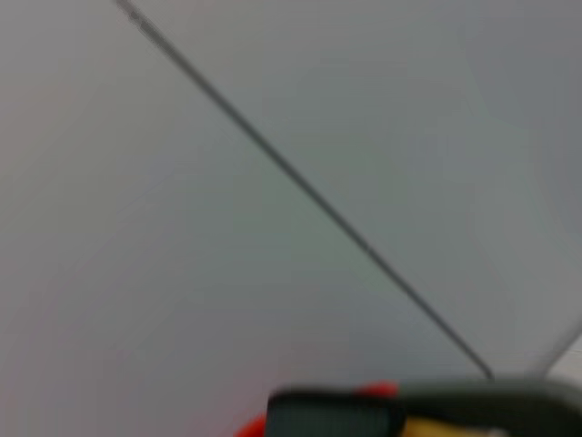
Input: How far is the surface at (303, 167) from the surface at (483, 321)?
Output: 20.2 cm.
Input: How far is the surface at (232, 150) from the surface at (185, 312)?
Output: 11.6 cm.
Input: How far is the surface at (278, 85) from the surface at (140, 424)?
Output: 25.0 cm.
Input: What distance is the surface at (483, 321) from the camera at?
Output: 45.2 cm.
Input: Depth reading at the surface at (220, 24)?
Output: 34.7 cm.
